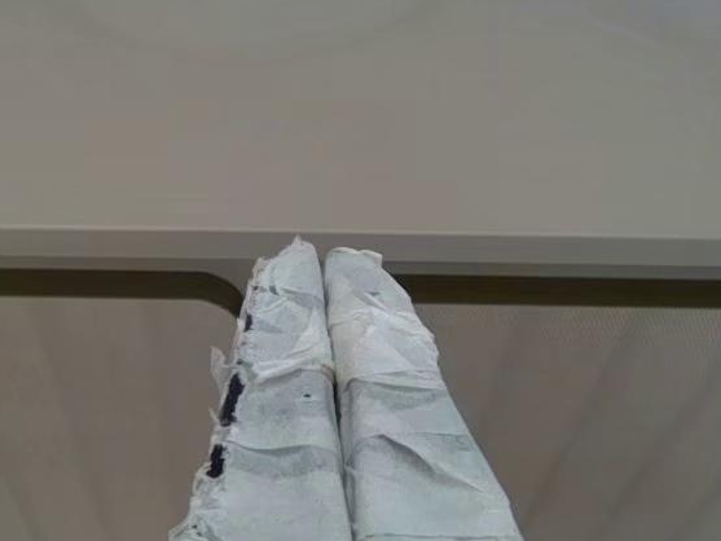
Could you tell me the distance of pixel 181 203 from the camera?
0.303 m

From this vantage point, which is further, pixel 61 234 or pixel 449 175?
pixel 449 175

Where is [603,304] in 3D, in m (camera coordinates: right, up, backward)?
(0.090, -0.014, -0.332)

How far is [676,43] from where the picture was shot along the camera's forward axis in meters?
0.402

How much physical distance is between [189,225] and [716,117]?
8.67 inches

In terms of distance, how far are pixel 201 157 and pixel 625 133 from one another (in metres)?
0.169

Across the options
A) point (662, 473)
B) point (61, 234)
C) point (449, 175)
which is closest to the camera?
point (61, 234)

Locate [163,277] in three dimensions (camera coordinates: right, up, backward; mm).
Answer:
(-74, -3, -307)

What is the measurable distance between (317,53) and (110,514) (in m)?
0.262

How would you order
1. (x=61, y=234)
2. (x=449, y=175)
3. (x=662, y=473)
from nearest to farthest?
(x=61, y=234) → (x=449, y=175) → (x=662, y=473)

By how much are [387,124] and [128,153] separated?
0.340 ft

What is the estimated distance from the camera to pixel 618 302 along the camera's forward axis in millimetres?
331

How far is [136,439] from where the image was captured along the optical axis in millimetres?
382

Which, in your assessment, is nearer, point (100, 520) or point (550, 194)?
point (550, 194)

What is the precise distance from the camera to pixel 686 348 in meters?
0.352

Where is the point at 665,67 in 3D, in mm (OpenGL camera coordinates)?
(129, 86, -387)

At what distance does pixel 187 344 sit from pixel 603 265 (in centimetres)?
16.1

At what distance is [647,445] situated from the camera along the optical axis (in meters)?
0.404

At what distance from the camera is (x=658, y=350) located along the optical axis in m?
0.351

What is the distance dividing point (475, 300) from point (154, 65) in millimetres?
170

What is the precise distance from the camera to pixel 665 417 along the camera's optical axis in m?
0.388

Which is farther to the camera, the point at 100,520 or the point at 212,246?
the point at 100,520

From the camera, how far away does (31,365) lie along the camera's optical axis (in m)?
0.337
